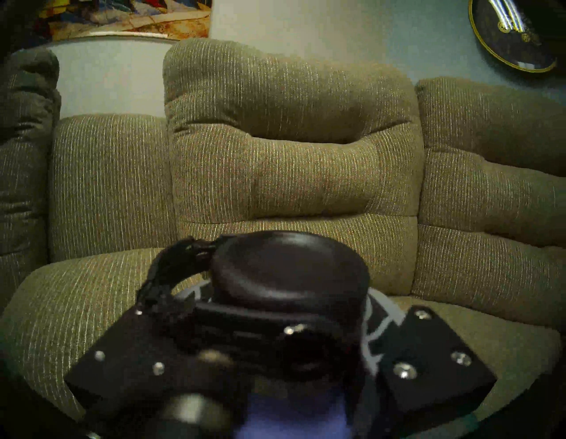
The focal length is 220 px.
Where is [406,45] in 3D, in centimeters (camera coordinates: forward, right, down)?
(113.6, 79.5, -106.7)

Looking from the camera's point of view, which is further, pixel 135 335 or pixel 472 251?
pixel 472 251

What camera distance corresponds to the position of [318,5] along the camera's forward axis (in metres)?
0.964

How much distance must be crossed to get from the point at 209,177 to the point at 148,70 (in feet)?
1.993

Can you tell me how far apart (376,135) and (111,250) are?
0.721 m

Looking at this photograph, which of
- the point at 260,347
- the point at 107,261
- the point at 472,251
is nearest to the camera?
the point at 260,347

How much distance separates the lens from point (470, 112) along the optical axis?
49.1 cm

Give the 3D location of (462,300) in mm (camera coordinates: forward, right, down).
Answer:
(482, 477, 222)

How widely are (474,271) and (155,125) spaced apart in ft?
3.002

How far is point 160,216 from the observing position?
1.702 ft

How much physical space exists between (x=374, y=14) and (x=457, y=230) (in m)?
1.519

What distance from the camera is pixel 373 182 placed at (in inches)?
20.16

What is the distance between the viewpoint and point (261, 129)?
1.733 ft

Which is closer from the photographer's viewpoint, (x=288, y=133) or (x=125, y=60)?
(x=288, y=133)

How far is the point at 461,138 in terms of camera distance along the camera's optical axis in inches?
20.21

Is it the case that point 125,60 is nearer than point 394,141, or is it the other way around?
point 394,141

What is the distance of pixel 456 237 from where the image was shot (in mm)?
500

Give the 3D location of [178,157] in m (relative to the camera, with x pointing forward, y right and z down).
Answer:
(0.486, -0.236, -0.135)

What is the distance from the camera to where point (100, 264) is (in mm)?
314

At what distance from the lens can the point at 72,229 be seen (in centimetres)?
40.1

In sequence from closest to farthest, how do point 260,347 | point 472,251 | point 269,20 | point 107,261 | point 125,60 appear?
1. point 260,347
2. point 107,261
3. point 472,251
4. point 125,60
5. point 269,20

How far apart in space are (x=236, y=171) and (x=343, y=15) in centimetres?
130.5

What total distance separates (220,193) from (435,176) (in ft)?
1.836
